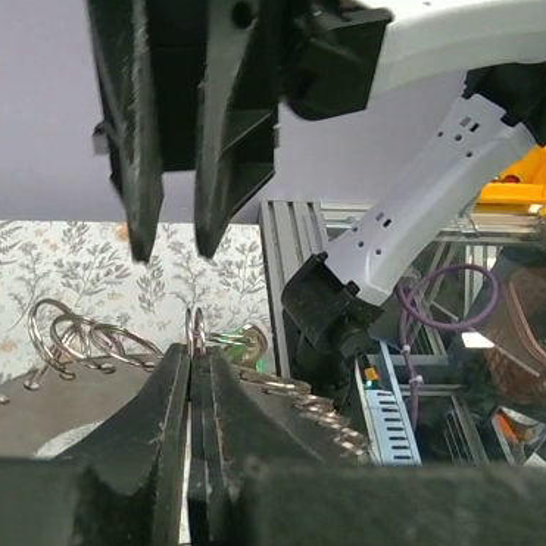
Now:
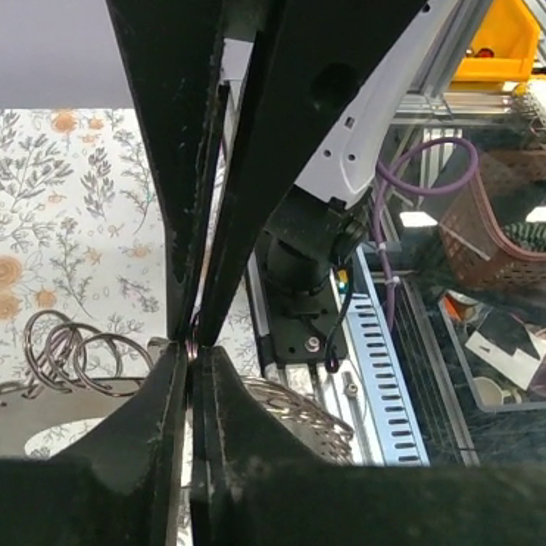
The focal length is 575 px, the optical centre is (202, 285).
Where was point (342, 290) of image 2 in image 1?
[368, 387]
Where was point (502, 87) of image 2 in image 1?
[528, 209]
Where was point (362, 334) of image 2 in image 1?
[385, 428]
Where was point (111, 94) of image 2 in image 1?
[168, 212]
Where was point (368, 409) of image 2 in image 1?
hidden
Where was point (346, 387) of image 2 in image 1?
hidden
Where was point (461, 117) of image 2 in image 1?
[488, 235]
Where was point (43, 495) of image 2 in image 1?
on the gripper
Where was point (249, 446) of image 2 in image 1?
on the gripper
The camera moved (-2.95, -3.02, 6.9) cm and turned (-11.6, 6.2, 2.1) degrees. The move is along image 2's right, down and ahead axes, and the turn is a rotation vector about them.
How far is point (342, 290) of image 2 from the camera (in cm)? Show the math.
Match in image 1: (368, 387)
Lens distortion: small
Without the rotation = (368, 387) rotated by (11.6, -6.2, -2.1) degrees = (302, 264)
Shift in x = 302 - 342 = -40 px
Pixels from centre = 302 - 202 = 100 px
Depth = (focal length * move right - pixels from centre * move ahead) / shift = (575 * (-2.95) - 100 * 6.9) / (-40) = (-1696.25 - 690) / (-40) = -2386.25 / (-40) = 59.7 cm
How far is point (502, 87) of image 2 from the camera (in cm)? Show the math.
Match in image 1: (528, 209)
Lens distortion: small
Without the rotation = (528, 209) rotated by (11.6, -6.2, -2.1) degrees = (459, 82)
Shift in x = 459 - 502 = -43 px
Pixels from centre = 459 - 202 = 257 px
Depth = (focal length * move right - pixels from centre * move ahead) / shift = (575 * (-2.95) - 257 * 6.9) / (-43) = (-1696.25 - 1773.3) / (-43) = -3469.55 / (-43) = 80.7 cm
